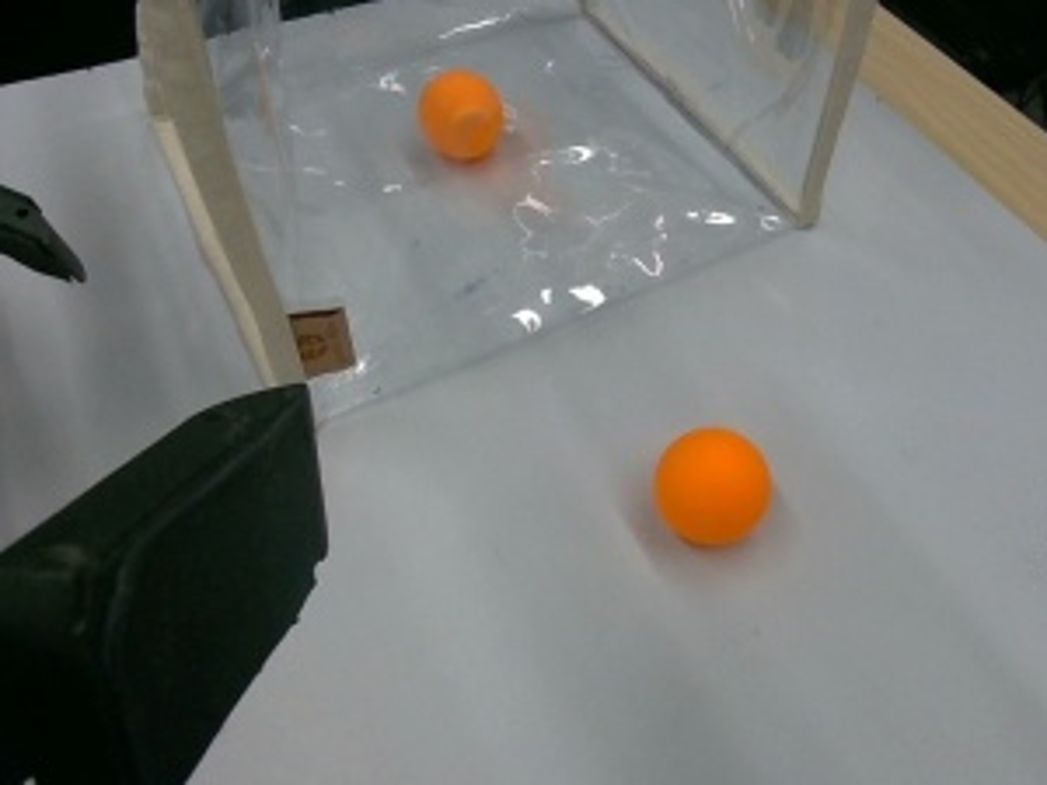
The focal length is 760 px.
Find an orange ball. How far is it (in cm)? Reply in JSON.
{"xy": [713, 479], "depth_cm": 24.7}
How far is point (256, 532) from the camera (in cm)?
7.0
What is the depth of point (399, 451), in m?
0.28
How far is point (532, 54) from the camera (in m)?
0.42
